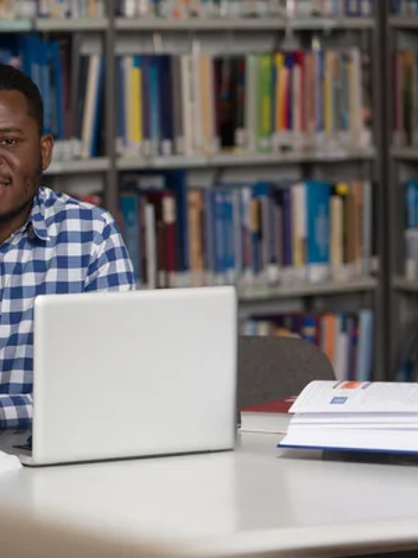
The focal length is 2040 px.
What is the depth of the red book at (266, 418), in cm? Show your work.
Endpoints: (240, 415), (289, 415)
Real size ~ 7.5 cm
Size in the image = 289 - 240 = 49 px
Depth = focal length * real size / size in the image = 2040 * 7.5 / 49 = 312.2 cm
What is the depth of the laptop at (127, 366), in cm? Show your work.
Endpoints: (33, 376), (236, 376)
Real size ~ 25.9 cm
Size in the image = 236 - 33 = 203 px
Depth = focal length * real size / size in the image = 2040 * 25.9 / 203 = 260.3 cm
